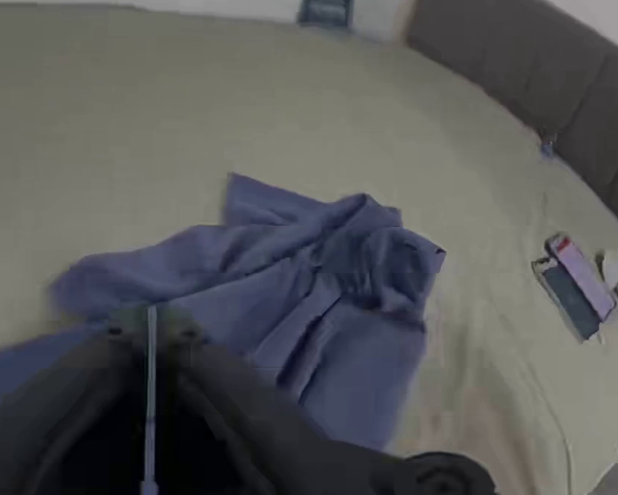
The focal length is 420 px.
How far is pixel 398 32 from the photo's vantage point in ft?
4.08

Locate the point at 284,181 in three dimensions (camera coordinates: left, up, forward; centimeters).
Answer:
(2.9, 8.0, 51.6)

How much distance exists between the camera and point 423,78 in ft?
3.23

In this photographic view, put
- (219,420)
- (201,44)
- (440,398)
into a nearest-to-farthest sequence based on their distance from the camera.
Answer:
1. (219,420)
2. (440,398)
3. (201,44)

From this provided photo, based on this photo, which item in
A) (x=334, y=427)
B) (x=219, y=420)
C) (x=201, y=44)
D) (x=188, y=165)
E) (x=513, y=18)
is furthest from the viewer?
(x=513, y=18)

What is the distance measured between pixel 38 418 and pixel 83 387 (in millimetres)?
13

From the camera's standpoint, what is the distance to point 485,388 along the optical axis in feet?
1.38

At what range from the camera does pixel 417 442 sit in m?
0.35

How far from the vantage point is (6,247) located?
11.74 inches

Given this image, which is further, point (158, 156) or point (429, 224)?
point (429, 224)

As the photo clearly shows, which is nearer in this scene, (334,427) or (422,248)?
(334,427)

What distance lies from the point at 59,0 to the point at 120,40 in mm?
317

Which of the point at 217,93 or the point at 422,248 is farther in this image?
the point at 217,93

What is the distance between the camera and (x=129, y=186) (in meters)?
0.41

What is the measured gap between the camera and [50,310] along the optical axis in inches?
11.30

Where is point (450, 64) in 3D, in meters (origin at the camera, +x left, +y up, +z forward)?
(-0.424, 0.468, 1.088)

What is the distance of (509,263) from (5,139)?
67.4 cm

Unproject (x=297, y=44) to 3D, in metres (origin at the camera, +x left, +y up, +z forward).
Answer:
(0.008, 0.466, 0.913)

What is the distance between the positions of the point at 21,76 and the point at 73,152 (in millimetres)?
209

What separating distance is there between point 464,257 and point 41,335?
49.0 cm

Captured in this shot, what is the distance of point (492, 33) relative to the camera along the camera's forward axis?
95.9 centimetres

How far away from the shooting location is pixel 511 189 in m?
0.72

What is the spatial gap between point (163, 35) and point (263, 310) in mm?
656
